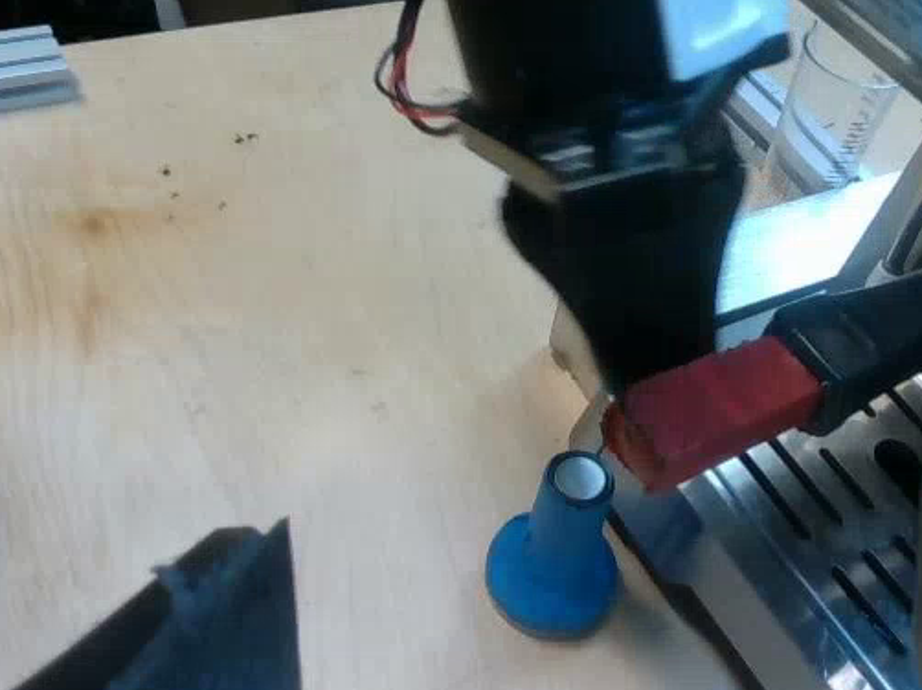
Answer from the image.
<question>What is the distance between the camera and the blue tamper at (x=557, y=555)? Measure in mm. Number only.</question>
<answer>400</answer>
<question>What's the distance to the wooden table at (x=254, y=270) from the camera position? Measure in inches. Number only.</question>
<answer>20.4</answer>
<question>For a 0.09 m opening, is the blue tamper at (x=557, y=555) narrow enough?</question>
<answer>Yes</answer>
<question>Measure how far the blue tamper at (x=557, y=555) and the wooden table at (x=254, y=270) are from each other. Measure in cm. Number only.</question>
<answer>21.4</answer>
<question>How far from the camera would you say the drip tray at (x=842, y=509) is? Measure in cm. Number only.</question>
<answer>41.3</answer>
